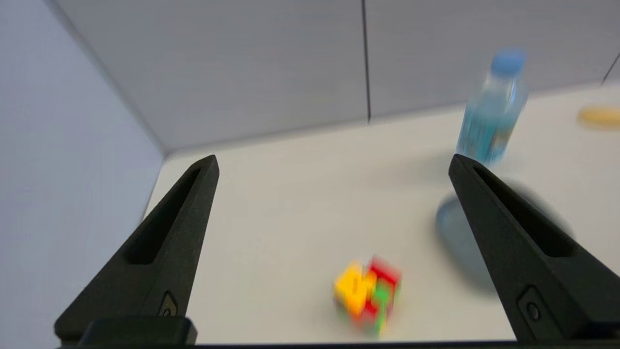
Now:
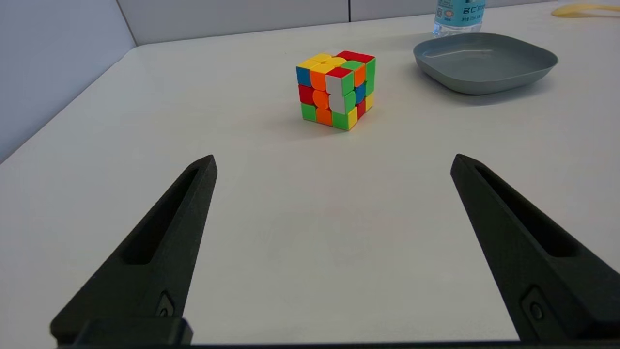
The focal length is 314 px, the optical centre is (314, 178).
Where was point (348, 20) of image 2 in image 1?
[368, 117]
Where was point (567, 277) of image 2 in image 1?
on the gripper
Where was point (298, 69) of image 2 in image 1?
[334, 290]
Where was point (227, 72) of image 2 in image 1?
[261, 216]
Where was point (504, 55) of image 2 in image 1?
hidden
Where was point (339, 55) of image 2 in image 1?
[369, 268]
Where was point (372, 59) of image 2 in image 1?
[399, 281]
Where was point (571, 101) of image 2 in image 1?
hidden
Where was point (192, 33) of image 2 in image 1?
[218, 144]
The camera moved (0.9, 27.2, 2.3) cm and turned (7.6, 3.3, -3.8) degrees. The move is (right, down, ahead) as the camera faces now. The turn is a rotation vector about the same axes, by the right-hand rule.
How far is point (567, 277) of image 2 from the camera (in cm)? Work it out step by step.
In image 1: it moves with the camera, so can't triangulate
Depth: about 6.7 cm
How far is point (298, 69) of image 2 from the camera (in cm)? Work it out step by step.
In image 1: (334, 290)
Lens distortion: small
With the camera's turn undone = (334, 290) rotated by (-7.6, -3.3, 3.8) degrees = (307, 340)
Shift in y = 340 - 69 = 271 px
Pixels from centre = 340 - 178 = 162 px
Depth = (focal length * move down - pixels from centre * move ahead) / shift = (314 * 27.2 - 162 * 2.3) / 271 = (8540.8 - 372.6) / 271 = 8168.2 / 271 = 30.1 cm
